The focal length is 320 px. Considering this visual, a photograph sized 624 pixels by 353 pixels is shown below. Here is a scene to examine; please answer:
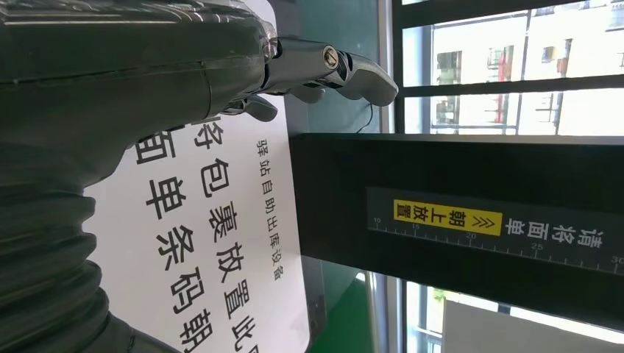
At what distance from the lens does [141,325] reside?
0.573ft
